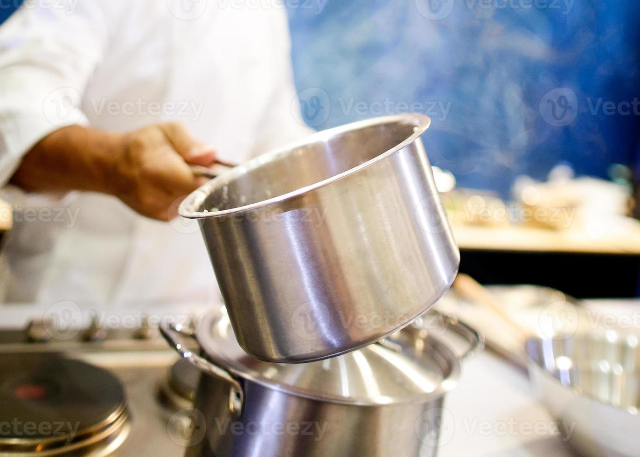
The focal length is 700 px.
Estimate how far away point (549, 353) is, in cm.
73.2
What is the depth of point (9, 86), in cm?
76.8
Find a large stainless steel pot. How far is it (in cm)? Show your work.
Position in the image: (328, 239)
Edges: (224, 297), (433, 182)
Span in pixels = √((433 − 224)² + (297 − 182)²) = 239 px
Physical span ≈ 16.6 cm
Distance = focal length × physical span / span in pixels = 700 × 16.6 / 239 = 48.6 cm
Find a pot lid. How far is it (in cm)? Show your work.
Position in the image: (352, 370)
Edges: (206, 356), (458, 366)
Span in pixels = √((458 − 206)² + (366 − 356)²) = 252 px
Physical span ≈ 19.8 cm
Distance = focal length × physical span / span in pixels = 700 × 19.8 / 252 = 55.0 cm
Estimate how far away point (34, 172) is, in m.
0.782
